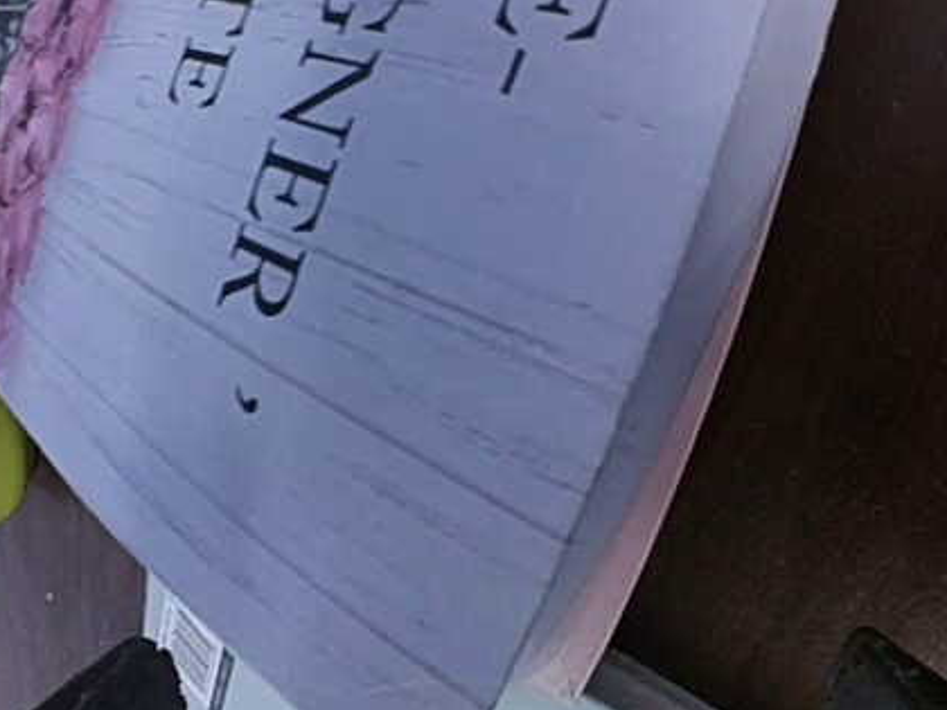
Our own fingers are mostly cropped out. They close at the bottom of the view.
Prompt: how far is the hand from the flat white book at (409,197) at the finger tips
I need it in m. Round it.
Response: 0.07 metres.

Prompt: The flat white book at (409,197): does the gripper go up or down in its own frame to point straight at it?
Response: Up.

